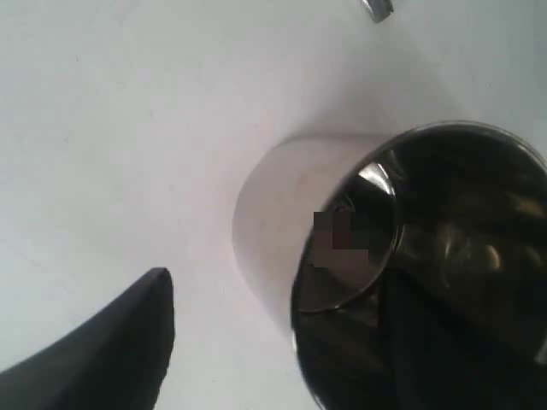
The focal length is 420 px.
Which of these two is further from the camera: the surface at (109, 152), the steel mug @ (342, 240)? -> the steel mug @ (342, 240)
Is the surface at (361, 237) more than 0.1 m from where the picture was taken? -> yes
